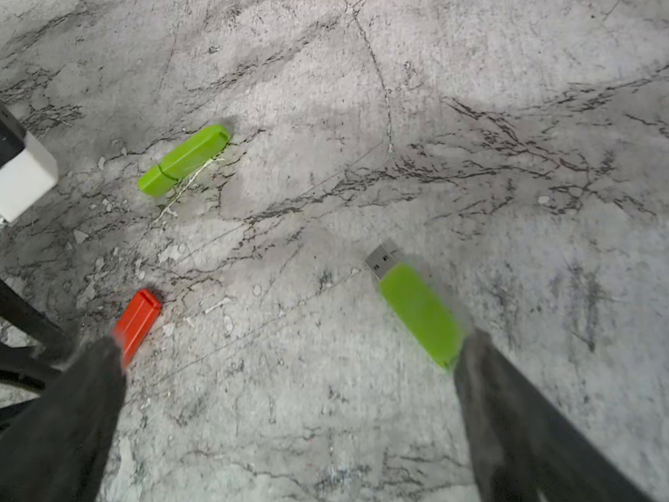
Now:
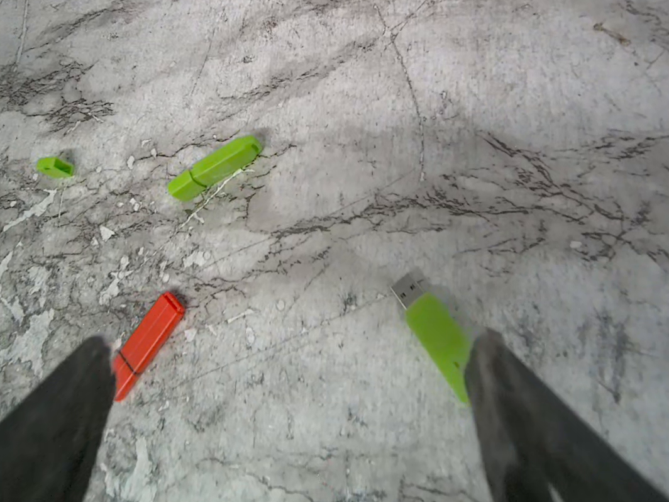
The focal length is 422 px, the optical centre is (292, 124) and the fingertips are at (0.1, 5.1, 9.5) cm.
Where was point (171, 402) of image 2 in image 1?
[153, 399]
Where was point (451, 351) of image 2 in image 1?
[427, 317]
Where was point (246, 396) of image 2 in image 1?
[227, 385]
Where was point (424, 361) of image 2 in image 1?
[401, 331]
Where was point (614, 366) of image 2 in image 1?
[587, 315]
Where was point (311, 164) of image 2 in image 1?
[280, 147]
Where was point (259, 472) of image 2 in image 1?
[243, 459]
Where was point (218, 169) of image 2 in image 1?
[188, 161]
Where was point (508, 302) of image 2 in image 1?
[480, 263]
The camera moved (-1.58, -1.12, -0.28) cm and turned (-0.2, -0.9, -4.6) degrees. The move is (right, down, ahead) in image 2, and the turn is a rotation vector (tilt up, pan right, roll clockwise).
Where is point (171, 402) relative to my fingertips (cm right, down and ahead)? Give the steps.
Same point in image 1: (153, 399)
Lens distortion: small
Corrected for the turn = (153, 399) rotated by (0.2, 0.9, 4.6) degrees = (139, 384)
Disparity in x = 139 - 171 = -32 px
Pixels from centre = 139 - 292 = -153 px
Depth = (focal length × move right - pixels from centre × move ahead) / disparity = (422 × (-1.58) - (-153) × (-0.28)) / (-32) = (-666.76 - 42.84) / (-32) = -709.6 / (-32) = 22.2 cm
Right of the camera ≈ -6.3 cm
Down from the camera ≈ 13.7 cm
Offset = (right, down, depth) - fingertips = (-6.3, 13.7, 22.2) - (0.1, 5.1, 9.5) = (-6.4, 8.6, 12.7) cm
Would closing now pinch that exact spot? no
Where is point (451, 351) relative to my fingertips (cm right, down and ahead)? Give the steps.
Same point in image 1: (427, 317)
Lens distortion: small
Corrected for the turn = (427, 317) rotated by (0.2, 0.9, 4.6) degrees = (418, 327)
Disparity in x = 418 - 451 = -33 px
Pixels from centre = 418 - 292 = 126 px
Depth = (focal length × move right - pixels from centre × move ahead) / disparity = (422 × (-1.58) - 126 × (-0.28)) / (-33) = (-666.76 - (-35.28)) / (-33) = -631.48 / (-33) = 19.1 cm
Right of the camera ≈ 7.3 cm
Down from the camera ≈ 9.6 cm
Offset = (right, down, depth) - fingertips = (7.3, 9.6, 19.1) - (0.1, 5.1, 9.5) = (7.2, 4.5, 9.6) cm
Would closing now pinch that exact spot? no
